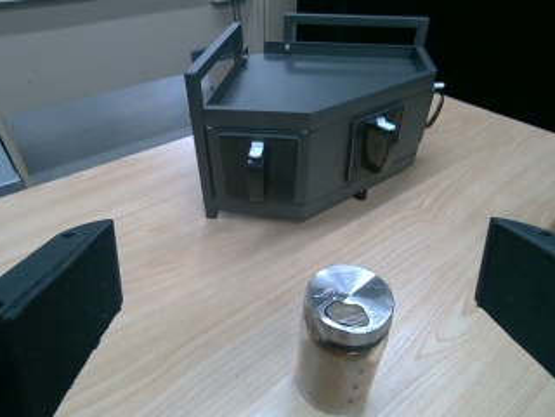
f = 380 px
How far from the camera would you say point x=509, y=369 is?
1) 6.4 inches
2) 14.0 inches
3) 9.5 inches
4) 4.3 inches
2)

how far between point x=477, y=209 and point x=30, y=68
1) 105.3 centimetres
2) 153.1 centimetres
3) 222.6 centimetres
2)

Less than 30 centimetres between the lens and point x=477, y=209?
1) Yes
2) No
2)

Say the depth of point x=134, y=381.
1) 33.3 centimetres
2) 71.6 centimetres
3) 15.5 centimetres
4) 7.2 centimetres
1)

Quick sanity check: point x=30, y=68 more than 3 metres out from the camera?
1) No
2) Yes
1)

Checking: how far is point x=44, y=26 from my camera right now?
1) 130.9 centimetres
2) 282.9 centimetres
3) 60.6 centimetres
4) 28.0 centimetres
1)

